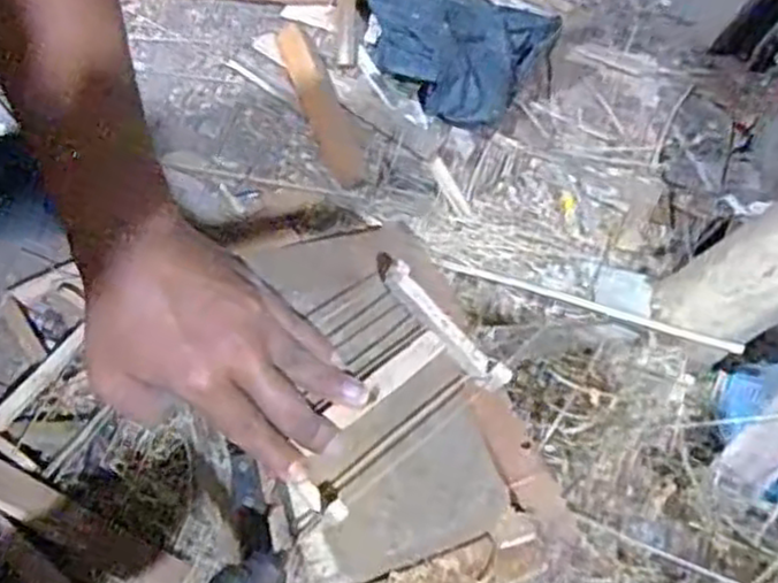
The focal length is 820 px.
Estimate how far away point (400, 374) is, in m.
0.47
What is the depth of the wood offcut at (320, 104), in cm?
93.6
